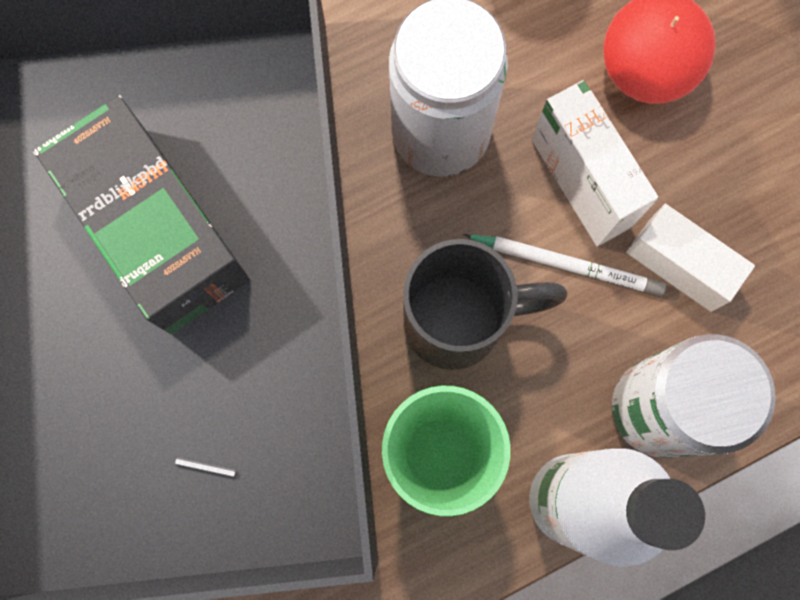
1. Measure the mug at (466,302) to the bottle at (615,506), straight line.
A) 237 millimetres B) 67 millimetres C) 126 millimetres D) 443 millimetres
A
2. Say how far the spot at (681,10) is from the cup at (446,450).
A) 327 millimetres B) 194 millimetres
A
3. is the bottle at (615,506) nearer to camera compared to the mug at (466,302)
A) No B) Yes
B
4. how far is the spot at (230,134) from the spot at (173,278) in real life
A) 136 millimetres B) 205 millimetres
A
